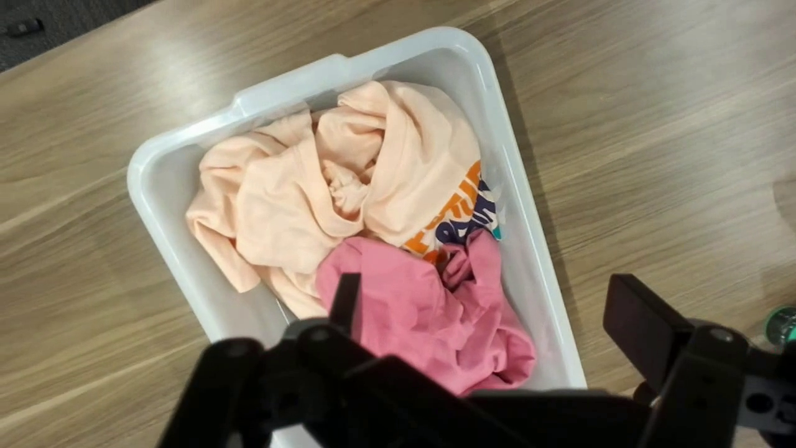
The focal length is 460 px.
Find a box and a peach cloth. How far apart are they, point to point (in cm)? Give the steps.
Box: pixel (438, 58), depth ≈ 33.3 cm
Peach cloth: pixel (352, 170), depth ≈ 35.8 cm
Difference across the image ≈ 10.2 cm
Depth difference = 35.8 - 33.3 = 2.5 cm
Distance = √(difference across the image² + depth difference²) = √(10.2² + 2.5²) = 10.5 cm
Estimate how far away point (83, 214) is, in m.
0.42
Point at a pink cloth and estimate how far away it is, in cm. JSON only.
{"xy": [438, 321], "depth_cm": 41.7}
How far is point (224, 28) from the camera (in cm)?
38.3
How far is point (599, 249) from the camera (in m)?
0.47
